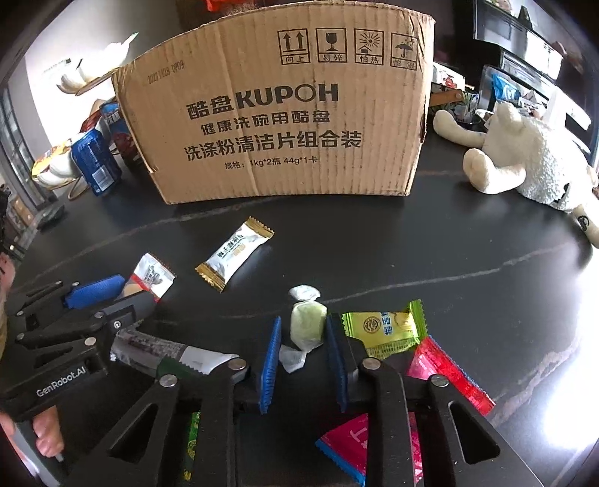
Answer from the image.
Between the surface at (369, 135) and the surface at (223, 263), what's the distance?
Answer: approximately 132 mm
Which one is less deep in the scene, the surface at (272, 265) or the surface at (265, 373)?
Answer: the surface at (265, 373)
Can you tell how far the surface at (297, 129) is from the camera?
Answer: approximately 136 mm
How far off is the surface at (286, 244) from whoever took this picture?
Answer: approximately 164 mm
Measure the straight-line distance from the surface at (297, 129) to the surface at (272, 265).
Answer: approximately 94 mm
